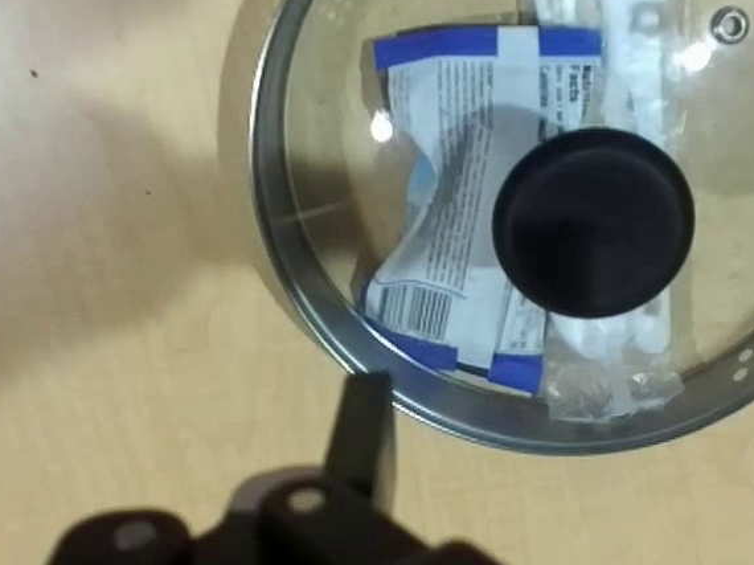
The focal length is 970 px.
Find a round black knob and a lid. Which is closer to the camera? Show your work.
Round black knob: pixel (594, 213), depth: about 25.5 cm
Lid: pixel (587, 28), depth: about 30.7 cm
Comparison: 25.5 < 30.7
Closer: round black knob
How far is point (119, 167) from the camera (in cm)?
33.9
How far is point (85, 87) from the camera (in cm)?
32.8
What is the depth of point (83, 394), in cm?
37.7
